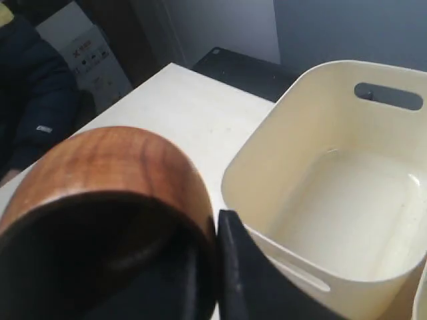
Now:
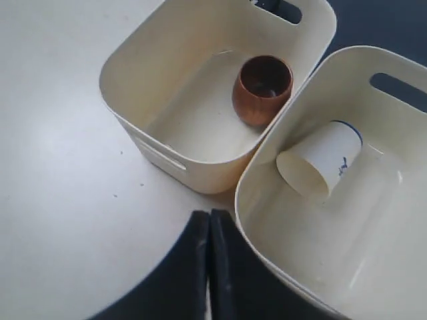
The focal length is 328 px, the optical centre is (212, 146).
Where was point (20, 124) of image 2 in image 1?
hidden
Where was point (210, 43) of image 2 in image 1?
[318, 142]
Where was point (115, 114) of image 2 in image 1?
hidden
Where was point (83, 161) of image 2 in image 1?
hidden
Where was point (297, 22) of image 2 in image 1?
[418, 108]
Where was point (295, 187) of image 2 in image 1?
out of view
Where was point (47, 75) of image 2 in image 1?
hidden
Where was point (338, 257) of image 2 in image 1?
out of view
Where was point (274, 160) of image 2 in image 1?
out of view
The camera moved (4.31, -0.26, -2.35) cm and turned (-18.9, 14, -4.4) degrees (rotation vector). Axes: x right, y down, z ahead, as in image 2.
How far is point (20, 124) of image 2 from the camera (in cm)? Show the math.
Match in image 1: hidden, so can't triangulate
Depth by eye ≈ 47.3 cm
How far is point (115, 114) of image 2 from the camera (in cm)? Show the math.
Match in image 1: hidden, so can't triangulate
Depth by eye ≈ 30.9 cm
